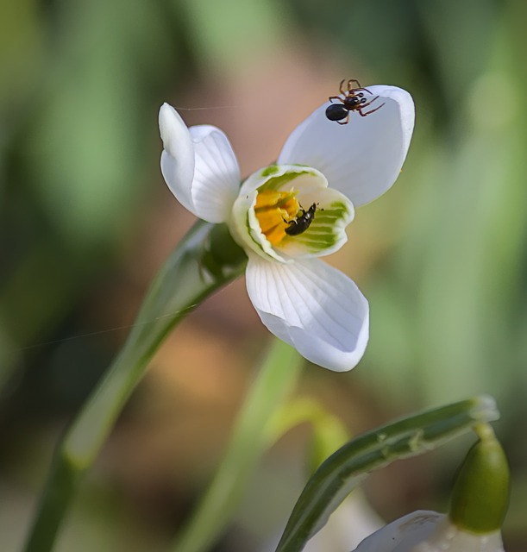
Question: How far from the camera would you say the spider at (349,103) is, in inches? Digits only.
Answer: 5.2

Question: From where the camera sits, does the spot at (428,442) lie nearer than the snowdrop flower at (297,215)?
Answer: yes

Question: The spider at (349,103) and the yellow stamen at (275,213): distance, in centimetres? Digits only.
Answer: 1.4

